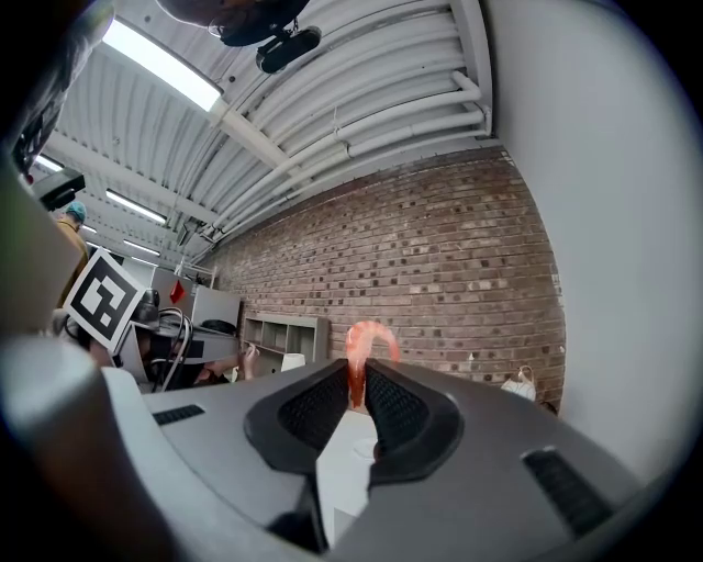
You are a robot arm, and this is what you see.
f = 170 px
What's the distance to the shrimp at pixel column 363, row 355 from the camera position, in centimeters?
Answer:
It's 11.7 cm away.
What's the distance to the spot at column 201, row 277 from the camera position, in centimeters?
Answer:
It's 242.8 cm away.
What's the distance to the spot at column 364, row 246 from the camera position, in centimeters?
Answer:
It's 114.3 cm away.
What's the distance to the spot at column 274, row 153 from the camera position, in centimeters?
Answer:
It's 132.7 cm away.
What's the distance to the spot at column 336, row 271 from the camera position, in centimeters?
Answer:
It's 119.9 cm away.
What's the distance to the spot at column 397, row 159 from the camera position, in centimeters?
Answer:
It's 122.5 cm away.
